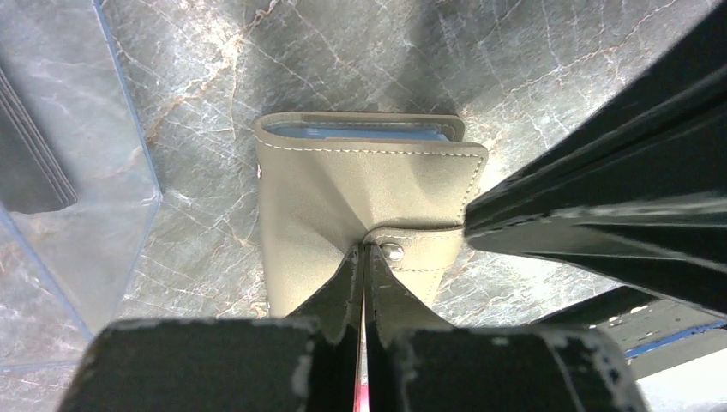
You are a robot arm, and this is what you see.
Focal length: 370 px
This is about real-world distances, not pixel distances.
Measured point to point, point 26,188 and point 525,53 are 0.174 meters apart.
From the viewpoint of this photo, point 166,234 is 0.147 meters away.
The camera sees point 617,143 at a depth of 0.073 meters.
